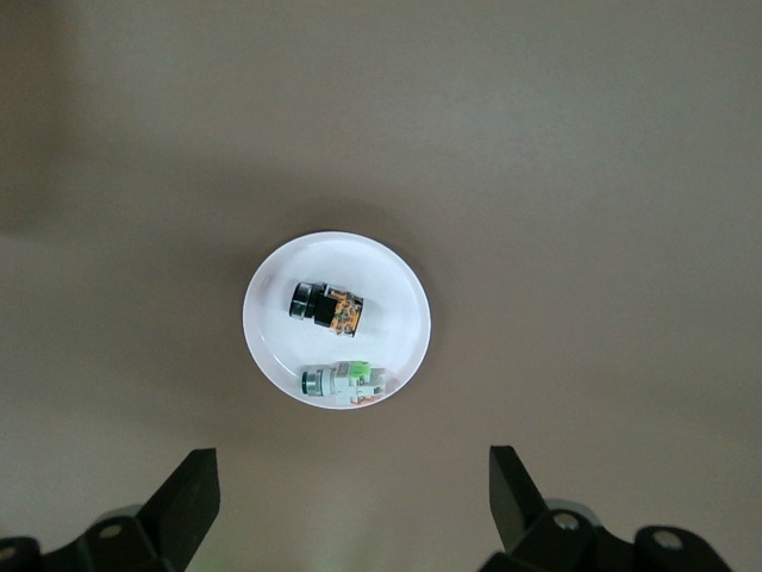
### How far in front of the tool tip does the white plate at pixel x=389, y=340 sit along the gripper's pointing direction, ignoring sideways offset (centimetres)? Digits only.
29.4

### For alignment with the white plate, is a rightward move of the end effector required?
Yes.

